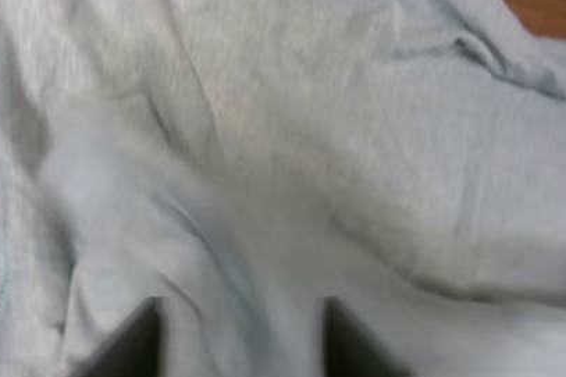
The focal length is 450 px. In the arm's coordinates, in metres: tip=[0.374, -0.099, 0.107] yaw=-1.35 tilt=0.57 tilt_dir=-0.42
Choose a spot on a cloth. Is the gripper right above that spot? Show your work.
Cloth: at (288, 130)
Going straight down, the gripper lands at: (151, 231)
Gap right in the picture ≈ 0.070 m
Gap up in the picture ≈ 0.048 m
Picture right, in the arm's axes = (cos(yaw), sin(yaw)) = (cos(-1.35), sin(-1.35)) = (0.219, -0.976)
Picture up, in the arm's axes = (-sin(yaw), cos(yaw)) = (0.976, 0.219)
Move = gap right * picture right + gap up * picture up = 0.070 * (0.219, -0.976) + 0.048 * (0.976, 0.219) = (0.062, -0.058) m
Goal = tip + move = (0.374, -0.099) + (0.062, -0.058) = (0.436, -0.157) m
Distance to move = sqrt(0.062^2 + (-0.058)^2) = 0.085 m
Lined up (within 0.02 m)? 0.085 >= 0.02, so no
